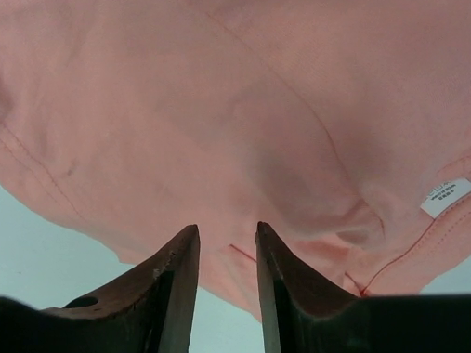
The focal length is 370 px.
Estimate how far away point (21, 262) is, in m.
0.273
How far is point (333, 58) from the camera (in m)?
0.137
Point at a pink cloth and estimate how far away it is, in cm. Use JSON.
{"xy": [144, 98], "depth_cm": 16.4}
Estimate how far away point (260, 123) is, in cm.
16.0
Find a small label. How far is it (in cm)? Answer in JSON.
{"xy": [448, 192], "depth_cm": 17.0}
